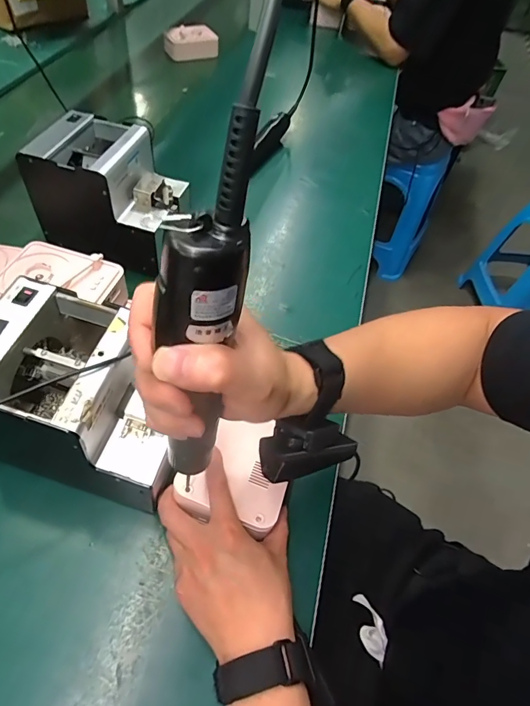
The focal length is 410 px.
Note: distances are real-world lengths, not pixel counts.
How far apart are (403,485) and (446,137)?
1.074 metres

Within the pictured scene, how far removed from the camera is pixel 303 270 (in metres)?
0.650

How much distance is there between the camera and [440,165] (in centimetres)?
149.9

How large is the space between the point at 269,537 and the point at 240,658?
97 millimetres

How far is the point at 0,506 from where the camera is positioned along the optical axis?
36.6 cm

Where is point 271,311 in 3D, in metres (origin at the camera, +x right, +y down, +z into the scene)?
(0.004, -0.056, 0.588)

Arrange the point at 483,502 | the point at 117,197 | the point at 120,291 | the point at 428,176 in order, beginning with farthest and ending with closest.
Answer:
the point at 428,176 > the point at 483,502 > the point at 117,197 > the point at 120,291

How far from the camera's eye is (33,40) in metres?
1.029

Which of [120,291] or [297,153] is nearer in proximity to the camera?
[120,291]

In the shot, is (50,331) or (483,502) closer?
(50,331)

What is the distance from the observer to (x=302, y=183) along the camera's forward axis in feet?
2.632

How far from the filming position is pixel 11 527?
1.180ft

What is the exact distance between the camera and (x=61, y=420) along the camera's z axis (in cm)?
28.5

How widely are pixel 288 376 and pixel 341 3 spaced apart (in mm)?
1434

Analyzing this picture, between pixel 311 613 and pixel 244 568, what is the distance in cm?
8.8

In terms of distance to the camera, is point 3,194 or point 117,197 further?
point 3,194

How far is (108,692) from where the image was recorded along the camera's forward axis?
1.017 feet

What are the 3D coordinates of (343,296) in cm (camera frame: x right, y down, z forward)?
(11.1, -8.1, 62.7)

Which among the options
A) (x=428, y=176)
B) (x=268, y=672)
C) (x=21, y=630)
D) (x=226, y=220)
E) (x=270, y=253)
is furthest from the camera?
(x=428, y=176)

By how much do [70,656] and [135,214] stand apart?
1.596 feet

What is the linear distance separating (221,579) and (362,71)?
4.319 feet

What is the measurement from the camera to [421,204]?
1579 mm

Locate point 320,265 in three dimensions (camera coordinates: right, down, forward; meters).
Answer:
(0.082, -0.136, 0.667)
